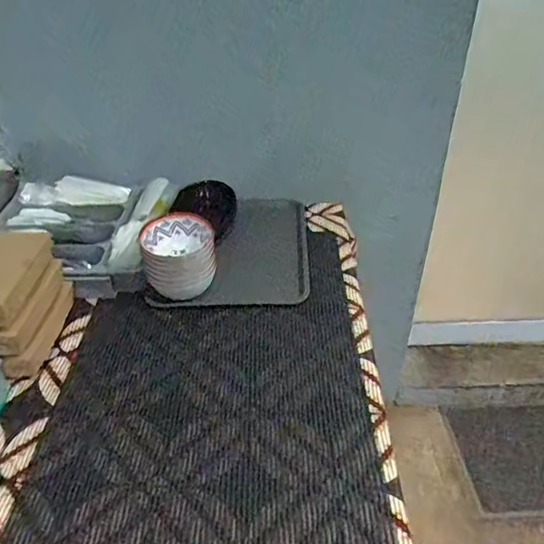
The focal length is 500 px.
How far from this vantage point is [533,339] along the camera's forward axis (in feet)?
6.120

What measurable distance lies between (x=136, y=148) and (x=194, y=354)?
0.636 metres

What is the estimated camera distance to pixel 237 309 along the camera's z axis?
2.811 feet

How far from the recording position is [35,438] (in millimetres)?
672

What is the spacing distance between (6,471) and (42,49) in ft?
2.663

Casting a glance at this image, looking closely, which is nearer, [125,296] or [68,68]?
[125,296]

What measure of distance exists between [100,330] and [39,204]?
408 mm

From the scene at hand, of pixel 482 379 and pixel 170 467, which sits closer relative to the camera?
pixel 170 467

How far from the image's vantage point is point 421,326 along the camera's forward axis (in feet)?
6.215

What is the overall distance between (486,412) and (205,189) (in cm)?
131.8

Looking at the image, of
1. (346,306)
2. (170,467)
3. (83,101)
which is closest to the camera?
(170,467)

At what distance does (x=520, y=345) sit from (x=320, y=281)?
4.453 ft

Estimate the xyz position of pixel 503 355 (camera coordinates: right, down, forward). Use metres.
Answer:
(0.875, 0.314, 1.894)

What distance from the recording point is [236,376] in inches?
28.97

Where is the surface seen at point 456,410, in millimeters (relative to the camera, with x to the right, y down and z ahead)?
(658, 495, 1789)

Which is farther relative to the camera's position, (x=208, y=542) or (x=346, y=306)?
(x=346, y=306)

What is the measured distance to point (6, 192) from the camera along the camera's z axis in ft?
3.670

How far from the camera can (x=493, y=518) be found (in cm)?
147.6

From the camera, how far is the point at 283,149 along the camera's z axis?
3.541ft

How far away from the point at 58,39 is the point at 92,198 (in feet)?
1.046

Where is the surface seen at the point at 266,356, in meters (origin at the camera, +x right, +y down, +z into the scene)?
(-0.008, 0.130, 0.766)

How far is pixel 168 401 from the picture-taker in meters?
0.710

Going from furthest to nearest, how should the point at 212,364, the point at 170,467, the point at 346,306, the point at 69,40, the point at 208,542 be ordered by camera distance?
the point at 69,40, the point at 346,306, the point at 212,364, the point at 170,467, the point at 208,542
